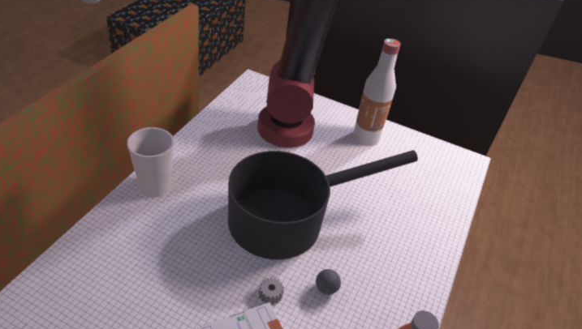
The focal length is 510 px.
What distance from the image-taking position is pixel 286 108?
100.9 cm

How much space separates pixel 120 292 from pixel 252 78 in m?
0.64

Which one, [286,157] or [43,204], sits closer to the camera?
[286,157]

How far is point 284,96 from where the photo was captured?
0.99 meters

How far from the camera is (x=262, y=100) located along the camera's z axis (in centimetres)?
118.0

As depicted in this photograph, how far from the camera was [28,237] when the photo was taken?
3.259ft

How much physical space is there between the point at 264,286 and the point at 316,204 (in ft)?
0.66

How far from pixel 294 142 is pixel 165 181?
284 mm

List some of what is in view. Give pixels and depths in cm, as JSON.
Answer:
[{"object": "pot", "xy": [287, 200], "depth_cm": 95.1}, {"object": "ball", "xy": [328, 281], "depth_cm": 79.1}, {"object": "bottle", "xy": [377, 97], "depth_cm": 101.9}]

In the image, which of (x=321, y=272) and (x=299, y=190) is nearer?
(x=321, y=272)

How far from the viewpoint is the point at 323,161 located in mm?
1049

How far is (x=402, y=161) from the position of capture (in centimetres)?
89.9

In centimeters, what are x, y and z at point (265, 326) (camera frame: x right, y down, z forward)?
(-3.7, 22.7, 72.1)

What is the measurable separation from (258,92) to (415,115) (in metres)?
0.47

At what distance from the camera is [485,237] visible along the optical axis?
7.224ft

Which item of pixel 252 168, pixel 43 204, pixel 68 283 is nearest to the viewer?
pixel 68 283

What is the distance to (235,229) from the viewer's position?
2.790ft

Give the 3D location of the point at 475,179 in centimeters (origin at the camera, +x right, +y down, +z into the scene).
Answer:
(37.6, 3.1, 106.3)
